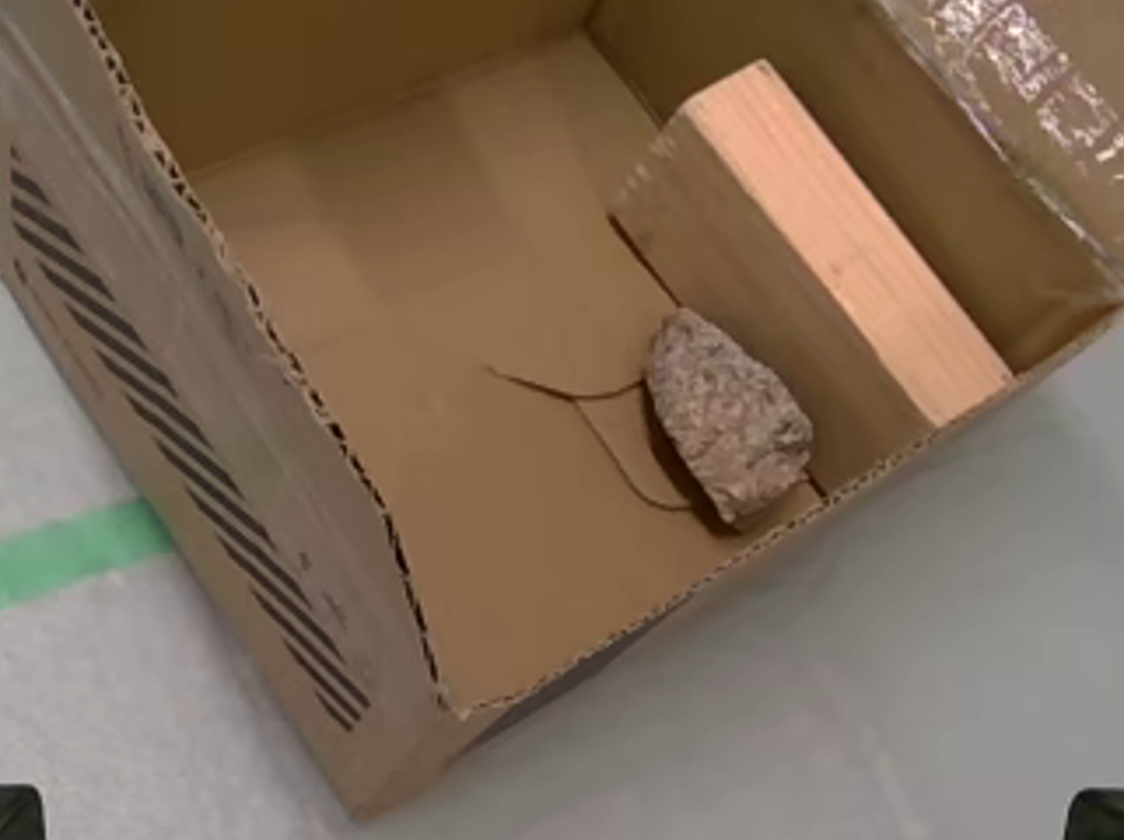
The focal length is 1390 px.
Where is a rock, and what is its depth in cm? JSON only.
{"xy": [733, 418], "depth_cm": 43.0}
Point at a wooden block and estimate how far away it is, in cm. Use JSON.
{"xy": [758, 225], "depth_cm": 41.8}
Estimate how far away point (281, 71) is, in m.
0.418
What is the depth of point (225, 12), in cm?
37.8
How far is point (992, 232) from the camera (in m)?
0.404
